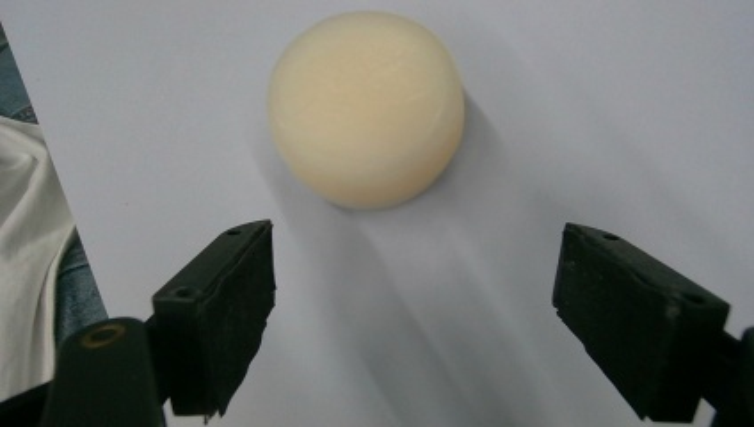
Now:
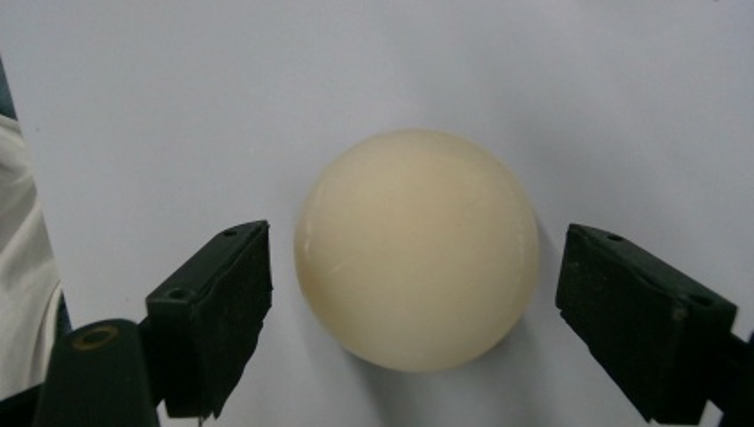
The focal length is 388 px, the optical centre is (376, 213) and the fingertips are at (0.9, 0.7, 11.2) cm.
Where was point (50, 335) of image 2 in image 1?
[50, 301]
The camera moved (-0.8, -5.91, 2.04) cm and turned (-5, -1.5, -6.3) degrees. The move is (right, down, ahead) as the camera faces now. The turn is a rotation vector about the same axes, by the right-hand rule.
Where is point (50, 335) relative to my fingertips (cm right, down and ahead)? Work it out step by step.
Same point in image 1: (50, 301)
Lens distortion: small
Without the rotation = (50, 301) rotated by (5, 1.5, 6.3) degrees = (65, 230)
Shift in y = 230 - 335 = -105 px
Pixels from centre = 230 - 213 = 17 px
Depth = (focal length * move down - pixels from centre * move ahead) / shift = (388 * (-5.91) - 17 * 2.04) / (-105) = (-2293.08 - 34.68) / (-105) = -2327.76 / (-105) = 22.2 cm
Right of the camera ≈ -18.9 cm
Down from the camera ≈ 7.0 cm
Offset = (right, down, depth) - fingertips = (-18.9, 7.0, 22.2) - (0.9, 0.7, 11.2) = (-19.8, 6.3, 11.0) cm
If I closed now, would that point be between the fingertips? no
